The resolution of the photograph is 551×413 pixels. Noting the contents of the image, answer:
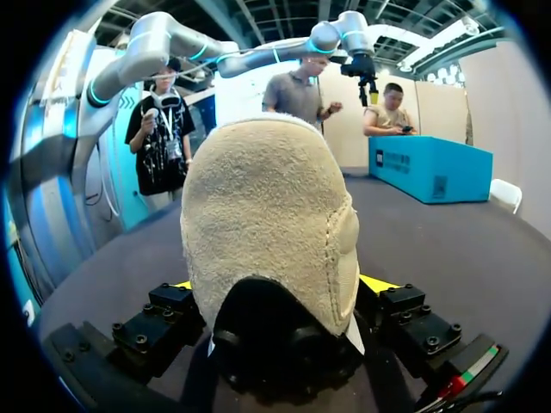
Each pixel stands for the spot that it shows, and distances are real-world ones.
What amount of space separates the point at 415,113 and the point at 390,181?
2277 millimetres

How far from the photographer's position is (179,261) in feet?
0.612

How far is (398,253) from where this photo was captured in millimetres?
173

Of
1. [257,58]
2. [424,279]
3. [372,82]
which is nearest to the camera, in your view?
[424,279]

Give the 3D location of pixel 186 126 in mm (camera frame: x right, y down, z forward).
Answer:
(-697, -583, 1007)

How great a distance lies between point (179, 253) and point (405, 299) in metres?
0.243

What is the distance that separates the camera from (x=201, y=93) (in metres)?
1.905

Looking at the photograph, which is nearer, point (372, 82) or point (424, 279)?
point (424, 279)

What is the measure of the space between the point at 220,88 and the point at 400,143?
192.7 centimetres

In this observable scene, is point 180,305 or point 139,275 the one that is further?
point 139,275

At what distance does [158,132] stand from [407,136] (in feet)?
3.921

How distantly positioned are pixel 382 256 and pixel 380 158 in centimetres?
43.9

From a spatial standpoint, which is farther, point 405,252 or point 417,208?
point 417,208

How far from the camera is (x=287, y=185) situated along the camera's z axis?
1.92 inches

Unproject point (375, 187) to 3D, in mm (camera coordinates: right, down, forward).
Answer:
(235, -65, 440)

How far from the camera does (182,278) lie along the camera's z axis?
0.520 feet

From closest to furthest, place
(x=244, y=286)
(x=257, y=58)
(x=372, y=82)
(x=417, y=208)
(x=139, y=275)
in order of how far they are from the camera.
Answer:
(x=244, y=286) < (x=139, y=275) < (x=417, y=208) < (x=372, y=82) < (x=257, y=58)

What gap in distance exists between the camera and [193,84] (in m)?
2.123

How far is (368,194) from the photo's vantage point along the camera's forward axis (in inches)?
15.04

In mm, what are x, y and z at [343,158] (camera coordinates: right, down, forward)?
(620, -583, 1874)

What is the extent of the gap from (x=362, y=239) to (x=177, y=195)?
3.912ft

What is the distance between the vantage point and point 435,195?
0.288 m

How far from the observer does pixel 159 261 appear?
184mm
